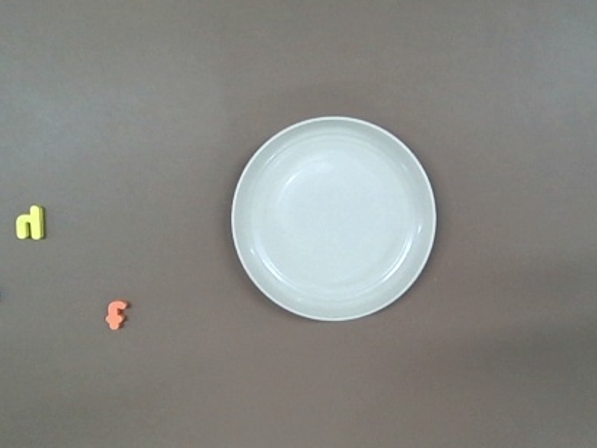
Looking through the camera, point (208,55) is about 22.1 in away.
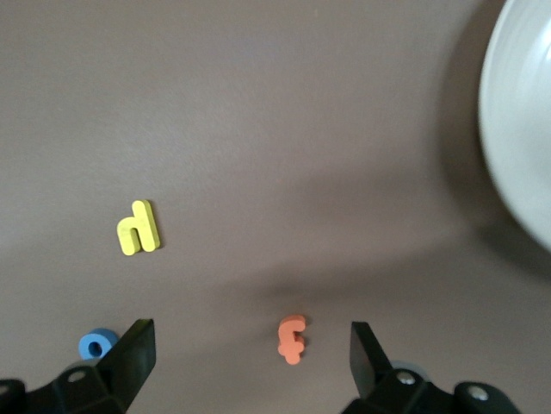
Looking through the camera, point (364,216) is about 8.0 in away.
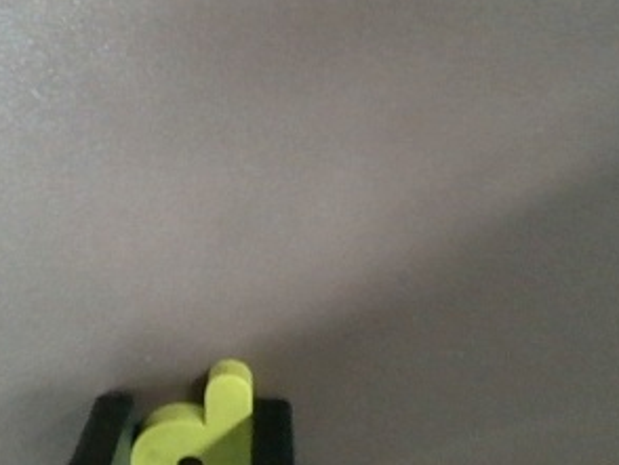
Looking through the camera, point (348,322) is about 6.2 in away.
